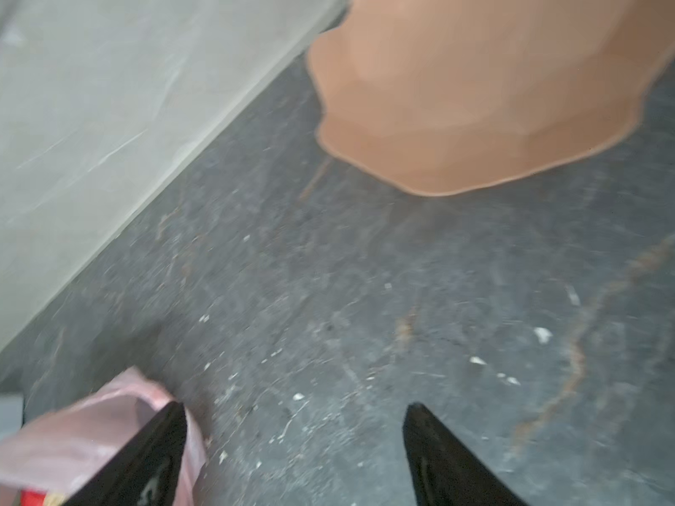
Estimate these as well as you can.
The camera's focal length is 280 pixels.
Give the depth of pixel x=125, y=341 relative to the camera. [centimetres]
Roughly 37.0 centimetres.

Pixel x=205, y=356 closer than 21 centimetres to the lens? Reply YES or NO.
NO.

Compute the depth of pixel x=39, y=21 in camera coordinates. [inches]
Roughly 9.2 inches.

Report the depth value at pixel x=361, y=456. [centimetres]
Roughly 25.2 centimetres.

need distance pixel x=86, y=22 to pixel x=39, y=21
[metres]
Roughly 0.039 metres.

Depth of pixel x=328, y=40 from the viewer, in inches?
Roughly 11.0 inches.

